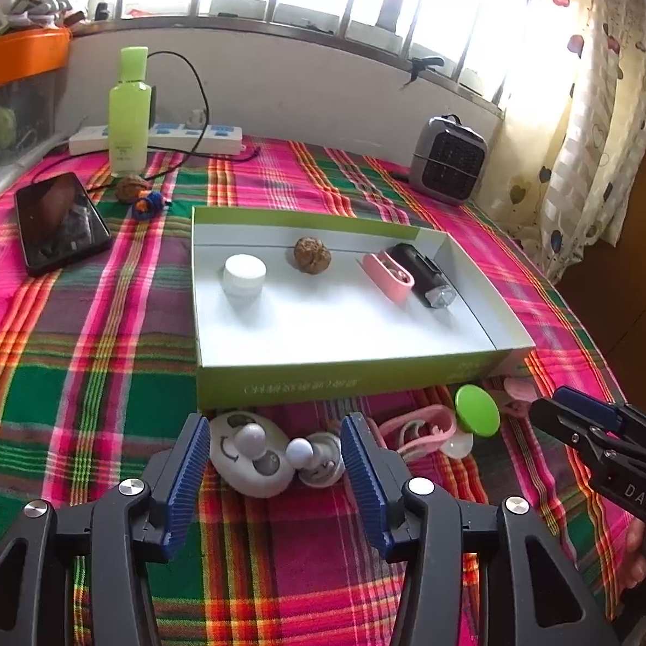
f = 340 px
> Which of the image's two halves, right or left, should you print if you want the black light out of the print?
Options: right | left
left
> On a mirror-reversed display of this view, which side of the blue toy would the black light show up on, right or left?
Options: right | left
left
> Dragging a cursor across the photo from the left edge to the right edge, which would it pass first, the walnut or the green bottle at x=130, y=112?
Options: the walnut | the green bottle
the green bottle
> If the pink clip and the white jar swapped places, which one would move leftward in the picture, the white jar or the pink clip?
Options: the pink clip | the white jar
the pink clip
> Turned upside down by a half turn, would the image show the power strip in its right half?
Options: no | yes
yes
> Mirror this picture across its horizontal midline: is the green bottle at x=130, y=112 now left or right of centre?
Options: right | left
left
